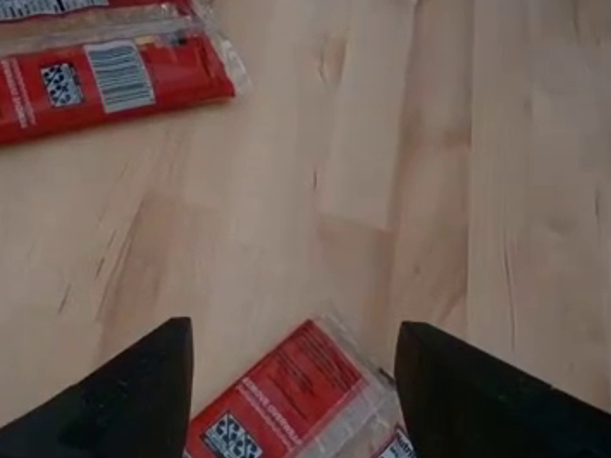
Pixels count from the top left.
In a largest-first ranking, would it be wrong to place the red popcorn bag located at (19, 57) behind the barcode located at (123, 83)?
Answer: yes
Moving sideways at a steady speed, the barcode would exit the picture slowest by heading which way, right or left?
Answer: right
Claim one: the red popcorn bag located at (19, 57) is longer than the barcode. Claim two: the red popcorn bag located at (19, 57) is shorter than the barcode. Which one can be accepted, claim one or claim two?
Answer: claim one
